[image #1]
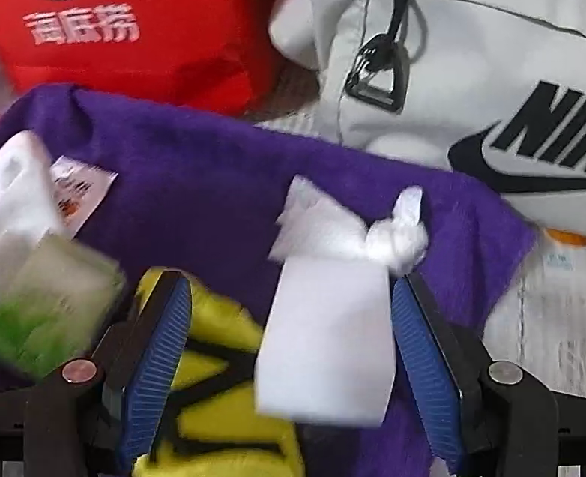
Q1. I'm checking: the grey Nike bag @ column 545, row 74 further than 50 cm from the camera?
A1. No.

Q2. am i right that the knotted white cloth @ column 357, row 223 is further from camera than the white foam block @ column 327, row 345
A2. Yes.

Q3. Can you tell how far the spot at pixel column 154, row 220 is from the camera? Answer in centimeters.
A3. 27.7

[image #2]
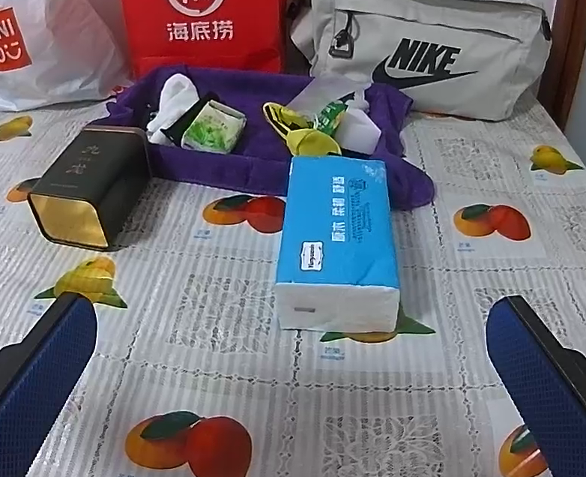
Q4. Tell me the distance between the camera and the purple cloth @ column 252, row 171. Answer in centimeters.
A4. 45.8

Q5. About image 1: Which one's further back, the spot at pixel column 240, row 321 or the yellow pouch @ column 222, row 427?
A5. spot at pixel column 240, row 321

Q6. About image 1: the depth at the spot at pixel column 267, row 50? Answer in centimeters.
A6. 29.2

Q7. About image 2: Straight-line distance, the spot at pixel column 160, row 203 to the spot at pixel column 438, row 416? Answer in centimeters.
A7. 32.9

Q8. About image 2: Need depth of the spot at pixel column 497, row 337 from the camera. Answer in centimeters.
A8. 10.7

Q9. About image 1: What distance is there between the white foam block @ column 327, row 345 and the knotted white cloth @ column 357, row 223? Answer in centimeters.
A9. 8.8

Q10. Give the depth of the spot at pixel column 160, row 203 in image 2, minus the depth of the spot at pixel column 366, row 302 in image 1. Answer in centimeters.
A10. 26.6

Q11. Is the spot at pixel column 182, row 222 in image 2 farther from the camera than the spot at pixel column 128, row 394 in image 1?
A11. Yes.

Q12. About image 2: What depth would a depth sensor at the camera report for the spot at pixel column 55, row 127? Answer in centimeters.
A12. 56.9

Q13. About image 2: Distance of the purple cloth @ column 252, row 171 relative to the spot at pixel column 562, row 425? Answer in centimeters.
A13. 40.8

